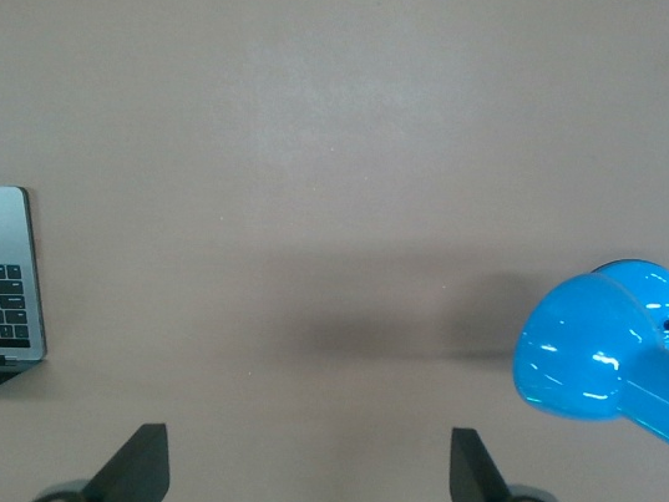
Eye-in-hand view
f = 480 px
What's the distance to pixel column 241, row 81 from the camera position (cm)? About 53.0 centimeters.
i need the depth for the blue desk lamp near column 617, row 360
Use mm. Maybe 304 millimeters.
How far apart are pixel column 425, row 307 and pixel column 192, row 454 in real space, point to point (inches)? My estimate is 13.8 inches.
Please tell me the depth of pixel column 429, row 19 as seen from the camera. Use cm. It's about 50.8 centimeters away.
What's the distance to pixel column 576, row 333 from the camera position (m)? 0.319 meters from the camera.
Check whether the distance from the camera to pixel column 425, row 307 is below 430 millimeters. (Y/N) N
